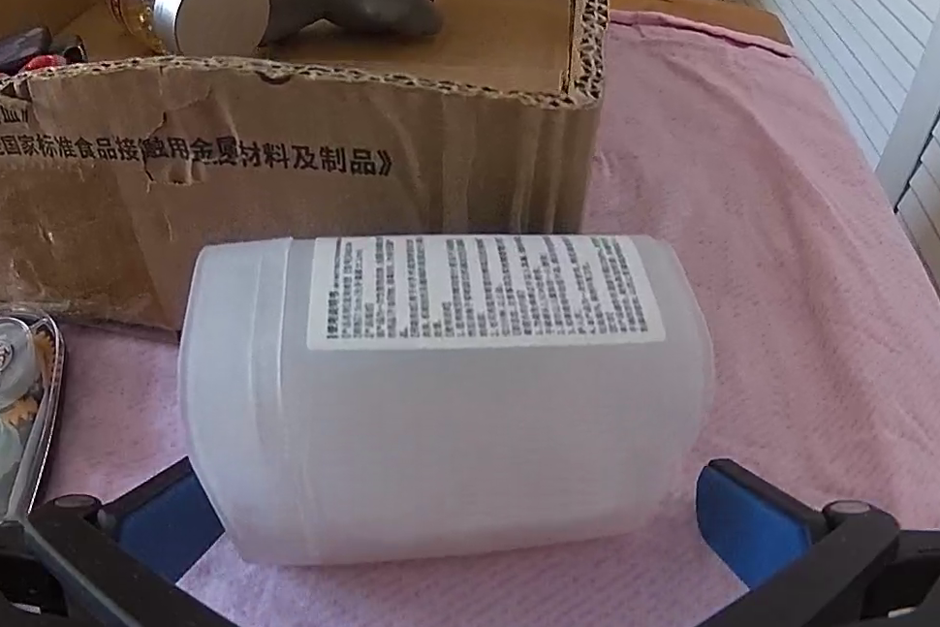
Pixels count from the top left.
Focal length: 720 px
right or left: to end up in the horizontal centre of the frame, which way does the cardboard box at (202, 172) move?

right

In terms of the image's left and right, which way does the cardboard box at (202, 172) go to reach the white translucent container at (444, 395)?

right

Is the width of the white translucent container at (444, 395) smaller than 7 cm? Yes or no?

Yes.

